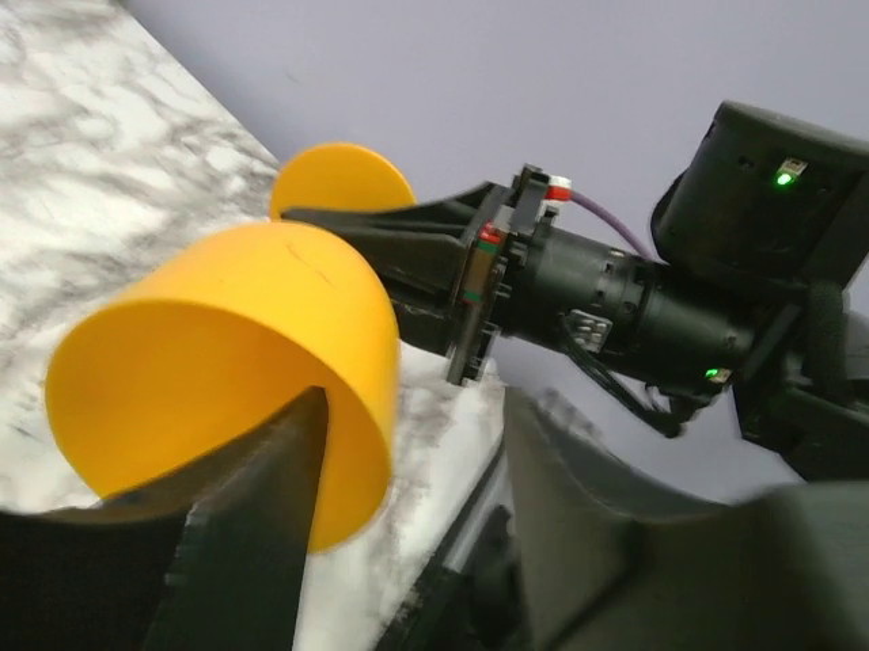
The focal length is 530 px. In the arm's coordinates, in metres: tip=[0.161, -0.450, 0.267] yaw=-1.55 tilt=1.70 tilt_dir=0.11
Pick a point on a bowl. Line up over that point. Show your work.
Bowl: at (231, 339)
Going straight down, the gripper lands: below the image
Error right in the image ≈ -0.051 m
Error up in the image ≈ -0.007 m (as if seen from straight overhead; perspective puts the point's pixel above the landing spot)
Image right, in the arm's axes = (cos(yaw), sin(yaw)) = (cos(-1.55), sin(-1.55)) = (0.021, -1.000)
Image up, in the arm's axes = (-sin(yaw), cos(yaw)) = (1.000, 0.021)
Move = error right * image right + error up * image up = -0.051 * (0.021, -1.000) + (-0.007) * (1.000, 0.021) = (-0.008, 0.051) m
New position = tip + move = (0.161, -0.450) + (-0.008, 0.051) = (0.153, -0.399) m
Length of the move = sqrt((-0.008)^2 + 0.051^2) = 0.052 m
Already lined up (within 0.02 m)? 0.052 >= 0.02, so no
